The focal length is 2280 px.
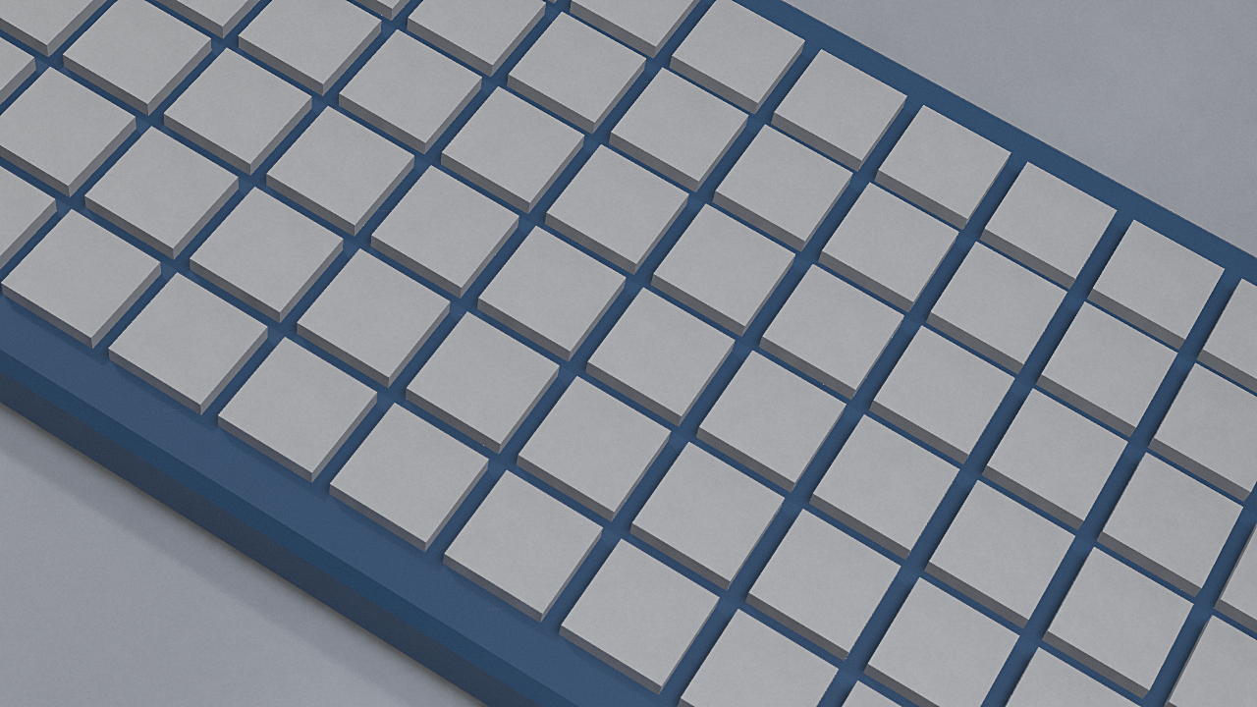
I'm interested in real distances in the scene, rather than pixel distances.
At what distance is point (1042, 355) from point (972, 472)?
2.5cm

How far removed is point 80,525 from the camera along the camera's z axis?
1.074ft

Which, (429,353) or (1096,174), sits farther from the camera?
(1096,174)

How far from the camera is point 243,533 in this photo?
1.053 feet

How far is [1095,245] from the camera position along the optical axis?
1.172ft

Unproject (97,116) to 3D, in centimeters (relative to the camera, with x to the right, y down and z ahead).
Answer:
(-8.0, -3.6, 34.5)

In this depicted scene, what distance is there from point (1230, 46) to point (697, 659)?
16.5 cm

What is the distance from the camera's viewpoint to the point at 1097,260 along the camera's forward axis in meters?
0.36

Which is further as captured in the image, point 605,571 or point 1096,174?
point 1096,174

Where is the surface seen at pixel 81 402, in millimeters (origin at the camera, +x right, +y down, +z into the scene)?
(-77, 7, 322)

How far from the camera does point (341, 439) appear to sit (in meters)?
0.32

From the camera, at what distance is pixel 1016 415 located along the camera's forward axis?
13.30 inches

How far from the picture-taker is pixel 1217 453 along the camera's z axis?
1.113 ft

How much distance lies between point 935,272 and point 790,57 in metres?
0.04

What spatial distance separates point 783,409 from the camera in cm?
33.3

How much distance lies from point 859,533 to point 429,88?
9.7 centimetres

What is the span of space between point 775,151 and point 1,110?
11.9cm

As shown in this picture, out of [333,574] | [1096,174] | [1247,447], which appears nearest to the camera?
[333,574]

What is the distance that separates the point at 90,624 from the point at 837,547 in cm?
10.5

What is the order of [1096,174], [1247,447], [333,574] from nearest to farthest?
[333,574], [1247,447], [1096,174]

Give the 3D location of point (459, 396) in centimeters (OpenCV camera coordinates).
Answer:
(-2.4, 0.6, 32.7)

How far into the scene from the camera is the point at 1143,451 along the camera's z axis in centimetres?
34.1
